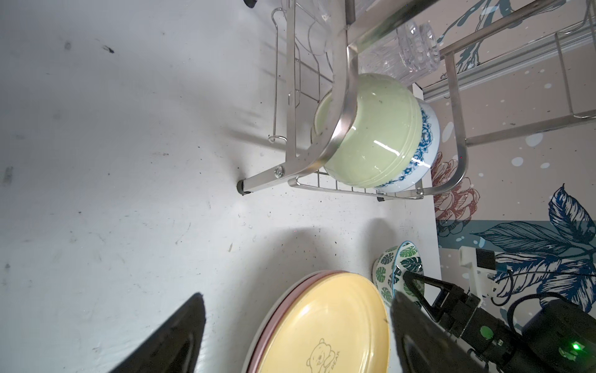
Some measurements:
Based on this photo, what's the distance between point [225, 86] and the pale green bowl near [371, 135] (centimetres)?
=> 17 centimeters
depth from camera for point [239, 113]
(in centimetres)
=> 24 centimeters
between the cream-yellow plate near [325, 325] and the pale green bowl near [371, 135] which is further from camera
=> the cream-yellow plate
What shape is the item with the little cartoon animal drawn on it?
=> It is round, with a raised rim.
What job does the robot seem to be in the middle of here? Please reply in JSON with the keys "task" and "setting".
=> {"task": "probably handling or putting away dishes", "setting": "a white tabletop with a metal rack"}
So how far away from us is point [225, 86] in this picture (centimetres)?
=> 24 centimeters
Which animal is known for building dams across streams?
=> the beaver
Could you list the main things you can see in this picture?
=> metal rack, bowls, clear glassware, plates, leaf-patterned cup, robot arm, gripper fingers, patterned wall
